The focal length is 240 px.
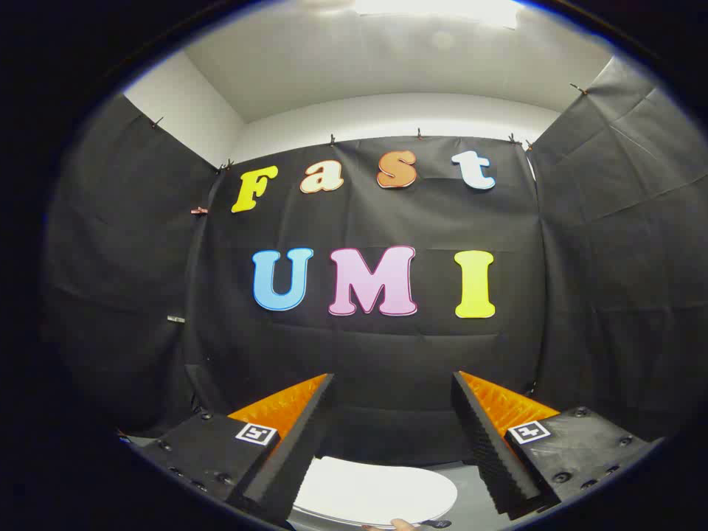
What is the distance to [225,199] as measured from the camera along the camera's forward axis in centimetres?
127.1

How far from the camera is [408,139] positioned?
3.539 feet

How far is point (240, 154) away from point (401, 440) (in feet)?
7.422

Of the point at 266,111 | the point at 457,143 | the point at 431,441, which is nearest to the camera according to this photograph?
the point at 431,441

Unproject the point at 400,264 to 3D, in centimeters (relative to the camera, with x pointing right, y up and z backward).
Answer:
(18.7, 0.5, -94.5)

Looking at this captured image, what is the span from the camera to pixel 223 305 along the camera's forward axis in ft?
3.669

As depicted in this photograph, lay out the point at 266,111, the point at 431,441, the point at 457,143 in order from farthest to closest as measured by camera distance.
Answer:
the point at 266,111
the point at 457,143
the point at 431,441

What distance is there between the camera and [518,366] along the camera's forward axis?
738mm

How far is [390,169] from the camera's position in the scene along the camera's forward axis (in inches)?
41.52

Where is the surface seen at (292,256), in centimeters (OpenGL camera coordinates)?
(-28.7, 4.9, -107.4)

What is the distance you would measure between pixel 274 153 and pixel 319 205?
2.240 ft

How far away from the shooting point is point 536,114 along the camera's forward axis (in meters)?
0.980

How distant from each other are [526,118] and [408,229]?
1.384 meters

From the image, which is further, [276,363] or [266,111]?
[266,111]

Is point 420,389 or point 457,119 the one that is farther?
point 457,119

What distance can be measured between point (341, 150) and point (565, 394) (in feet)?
5.781

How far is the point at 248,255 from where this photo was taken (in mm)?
1135

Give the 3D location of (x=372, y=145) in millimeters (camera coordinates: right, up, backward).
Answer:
(70, 732, -1114)

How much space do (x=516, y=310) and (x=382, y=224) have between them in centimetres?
70.9

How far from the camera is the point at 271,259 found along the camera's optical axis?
109.6 cm

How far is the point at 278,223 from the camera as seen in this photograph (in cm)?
113.1

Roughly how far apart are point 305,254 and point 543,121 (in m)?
1.911

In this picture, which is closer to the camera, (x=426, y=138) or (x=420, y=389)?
(x=420, y=389)
